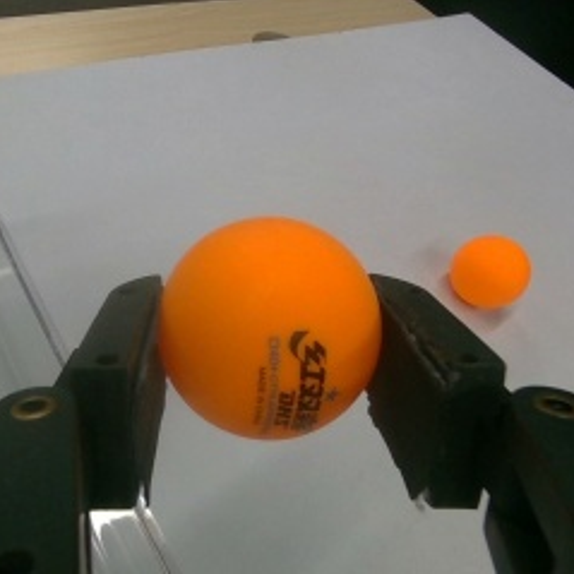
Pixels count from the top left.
Query: If someone named the wrong side of the held ball at column 265, row 325 for the loose ball at column 491, row 272 from the camera's view, which side would the error say: left or right?
Result: Left
Query: Once the picture is given a quarter turn to the left, is the held ball at column 265, row 325 positioned higher or lower than the loose ball at column 491, row 272?
Result: Lower
